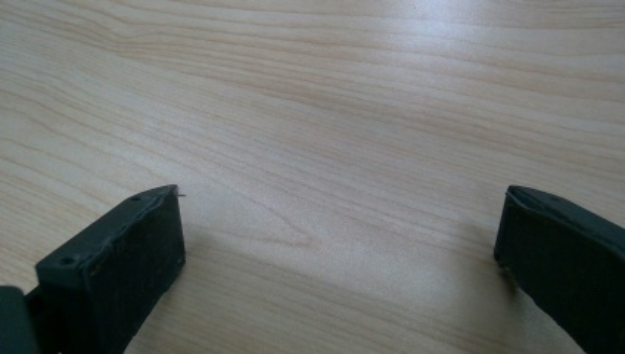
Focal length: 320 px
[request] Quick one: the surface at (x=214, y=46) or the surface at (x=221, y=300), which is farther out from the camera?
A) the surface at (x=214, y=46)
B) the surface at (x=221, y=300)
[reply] A
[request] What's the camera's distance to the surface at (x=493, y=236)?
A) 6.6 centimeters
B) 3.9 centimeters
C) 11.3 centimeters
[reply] C
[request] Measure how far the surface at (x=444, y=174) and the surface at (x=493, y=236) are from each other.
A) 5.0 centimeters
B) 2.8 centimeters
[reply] B
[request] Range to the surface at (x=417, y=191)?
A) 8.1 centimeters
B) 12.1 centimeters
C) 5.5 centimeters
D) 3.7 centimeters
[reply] B
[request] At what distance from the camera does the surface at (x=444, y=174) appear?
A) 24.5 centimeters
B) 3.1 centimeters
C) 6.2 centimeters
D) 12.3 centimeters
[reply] D
